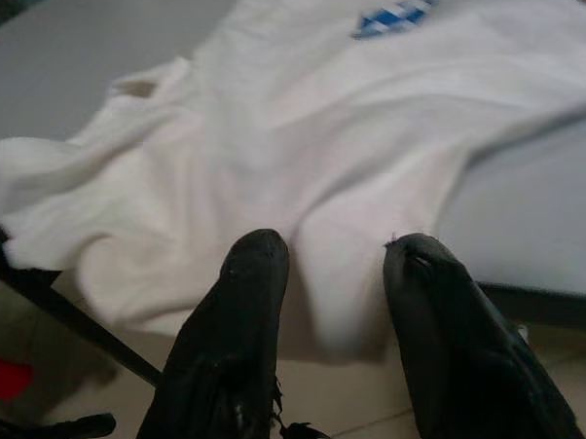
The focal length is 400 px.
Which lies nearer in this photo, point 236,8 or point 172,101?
point 172,101

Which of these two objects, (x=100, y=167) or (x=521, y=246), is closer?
(x=521, y=246)

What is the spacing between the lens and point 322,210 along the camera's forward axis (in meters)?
0.114

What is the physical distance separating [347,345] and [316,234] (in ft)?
0.102

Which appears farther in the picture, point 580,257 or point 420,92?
point 420,92

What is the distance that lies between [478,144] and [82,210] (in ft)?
0.494

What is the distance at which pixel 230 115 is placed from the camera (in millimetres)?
177

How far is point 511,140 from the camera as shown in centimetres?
12.5

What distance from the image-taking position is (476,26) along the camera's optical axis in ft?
0.520

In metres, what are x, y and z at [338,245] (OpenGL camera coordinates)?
(0.012, -0.007, -0.108)

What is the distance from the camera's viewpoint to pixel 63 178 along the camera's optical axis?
16.6 centimetres

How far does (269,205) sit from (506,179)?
72 mm

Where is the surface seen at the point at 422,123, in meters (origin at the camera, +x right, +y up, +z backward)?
(0.043, 0.032, -0.129)

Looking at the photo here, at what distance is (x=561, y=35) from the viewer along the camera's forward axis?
139 mm

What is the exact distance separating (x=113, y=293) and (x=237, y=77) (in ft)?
0.399

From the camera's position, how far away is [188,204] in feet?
0.491

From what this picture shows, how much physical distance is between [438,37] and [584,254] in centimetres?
10.9

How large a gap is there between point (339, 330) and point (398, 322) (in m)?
0.018

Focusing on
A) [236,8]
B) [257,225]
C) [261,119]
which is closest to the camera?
[257,225]

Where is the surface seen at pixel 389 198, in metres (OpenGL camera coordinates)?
(0.028, 0.006, -0.114)

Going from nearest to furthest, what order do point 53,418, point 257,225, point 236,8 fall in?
point 257,225
point 236,8
point 53,418

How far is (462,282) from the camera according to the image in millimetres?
72

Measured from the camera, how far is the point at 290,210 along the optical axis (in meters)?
0.120
